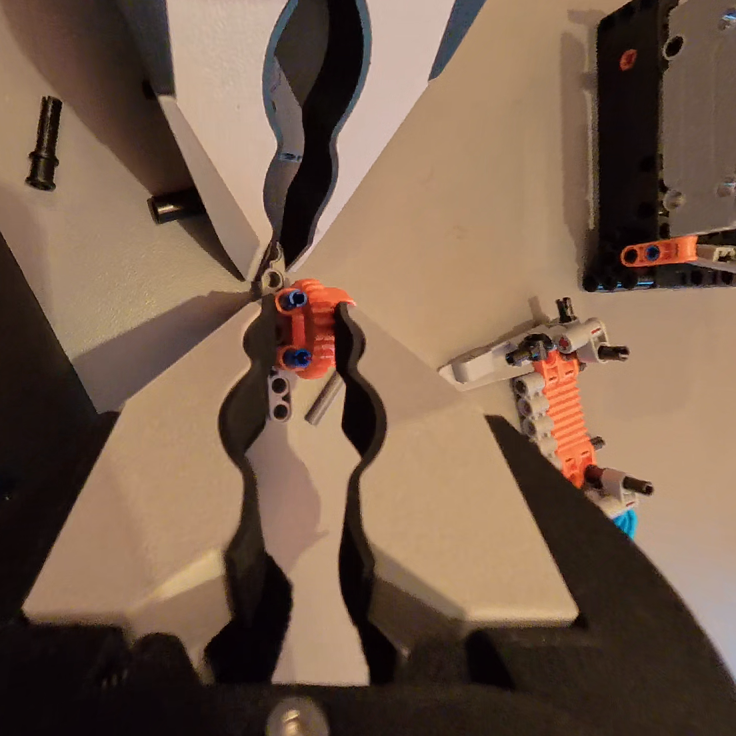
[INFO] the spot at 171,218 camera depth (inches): 5.8
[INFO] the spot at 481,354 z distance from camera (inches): 7.7
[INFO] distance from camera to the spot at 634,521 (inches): 9.0
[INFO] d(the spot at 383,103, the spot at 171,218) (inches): 2.6
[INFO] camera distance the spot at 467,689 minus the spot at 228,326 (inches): -2.4
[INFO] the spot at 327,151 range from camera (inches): 5.0
